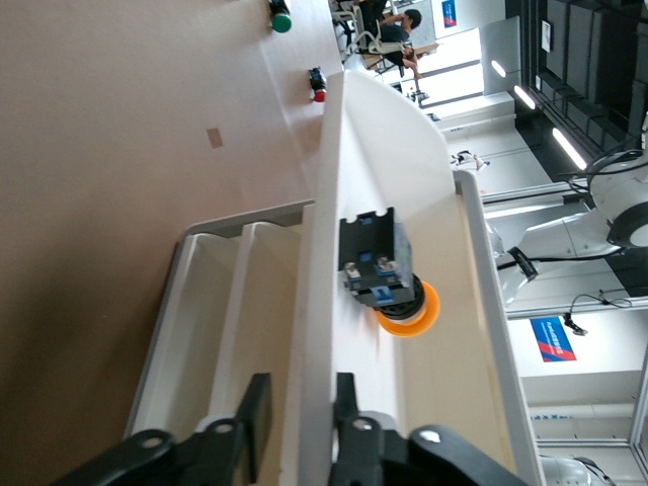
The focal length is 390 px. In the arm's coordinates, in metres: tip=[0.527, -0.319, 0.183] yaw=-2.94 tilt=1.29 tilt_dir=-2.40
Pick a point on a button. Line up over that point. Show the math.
Button: pixel (390, 289)
Spot straight below the gripper: left of the picture
Gap right in the picture ≈ 0.037 m
Gap up in the picture ≈ 0.055 m
Picture right, in the arm's axes = (cos(yaw), sin(yaw)) = (cos(-2.94), sin(-2.94)) = (-0.980, -0.200)
Picture up, in the arm's axes = (-sin(yaw), cos(yaw)) = (0.200, -0.980)
Move = gap right × picture right + gap up × picture up = 0.037 × (-0.980, -0.200) + 0.055 × (0.200, -0.980) = (-0.025, -0.061) m
Goal = tip + move = (0.527, -0.319) + (-0.025, -0.061) = (0.502, -0.380) m
Distance to move = √((-0.025)² + (-0.061)²) = 0.066 m
Lined up before moving (within 0.02 m)? 0.066 ≥ 0.02, so no
